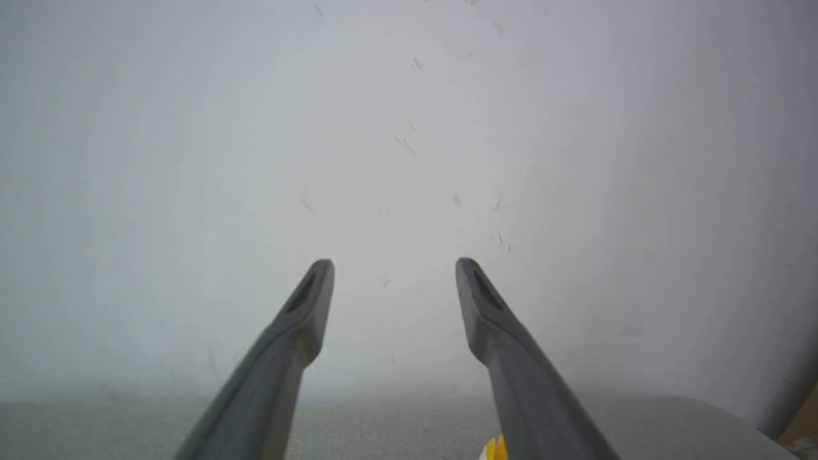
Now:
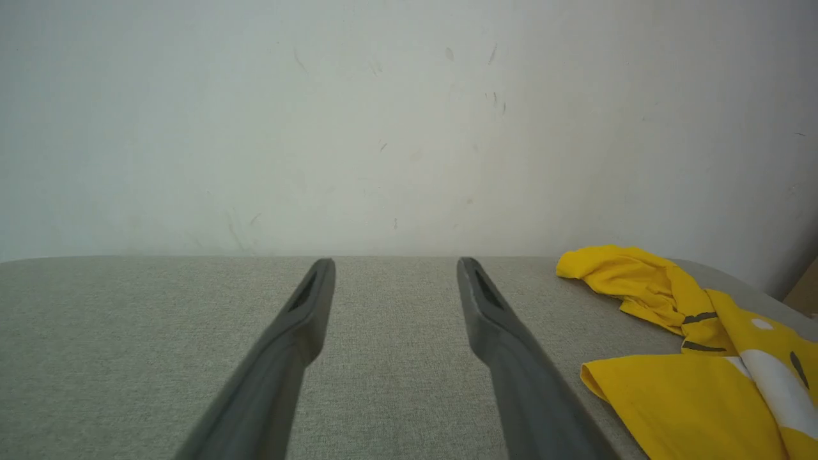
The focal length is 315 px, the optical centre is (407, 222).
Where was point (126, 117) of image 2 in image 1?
[128, 257]
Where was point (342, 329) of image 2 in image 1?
out of view
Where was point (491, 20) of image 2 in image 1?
[510, 181]
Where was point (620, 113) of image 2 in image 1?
[637, 264]
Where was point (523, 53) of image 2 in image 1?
[540, 210]
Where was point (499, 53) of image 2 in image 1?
[517, 210]
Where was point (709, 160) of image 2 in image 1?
[727, 305]
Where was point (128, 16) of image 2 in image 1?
[149, 164]
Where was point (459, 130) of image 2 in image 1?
hidden
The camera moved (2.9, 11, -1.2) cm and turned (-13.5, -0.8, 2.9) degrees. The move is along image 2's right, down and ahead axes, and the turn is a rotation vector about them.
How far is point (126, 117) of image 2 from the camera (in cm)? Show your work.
Same point in image 1: (128, 257)
Lens distortion: too large to triangulate
Estimated depth ~ 40.0 cm
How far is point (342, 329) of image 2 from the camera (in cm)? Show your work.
Same point in image 1: out of view, so can't triangulate
Estimated depth ~ 26.6 cm
